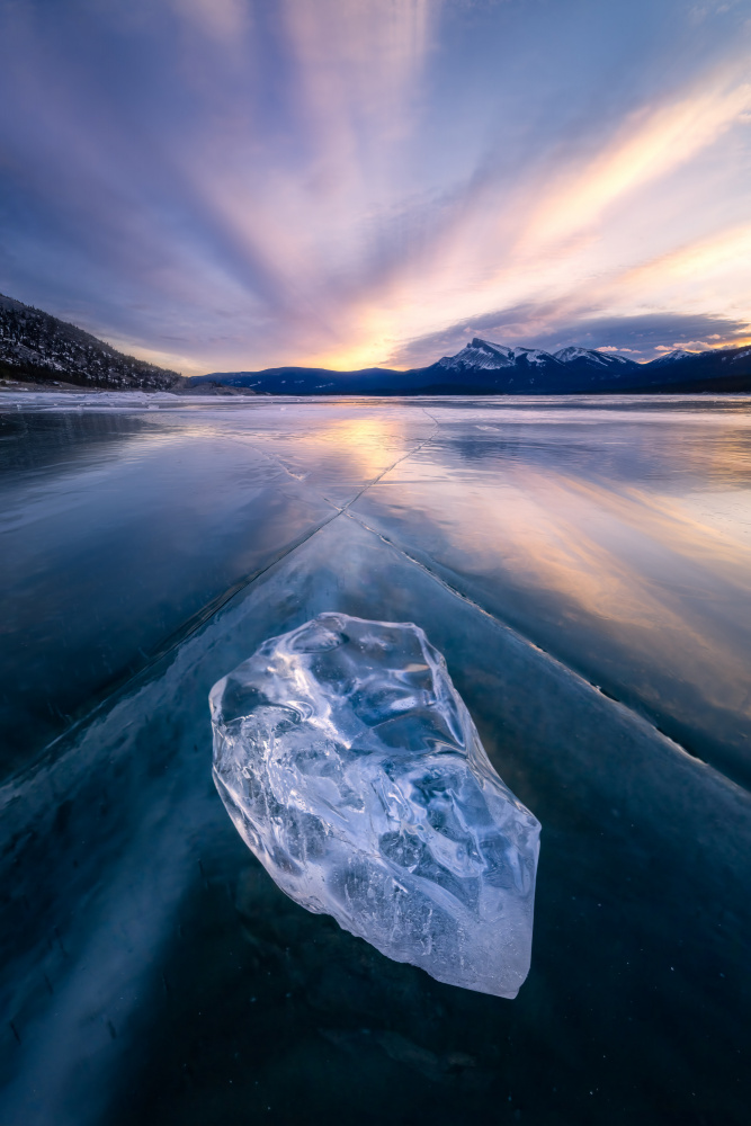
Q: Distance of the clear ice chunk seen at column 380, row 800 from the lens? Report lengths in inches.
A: 16.8 in
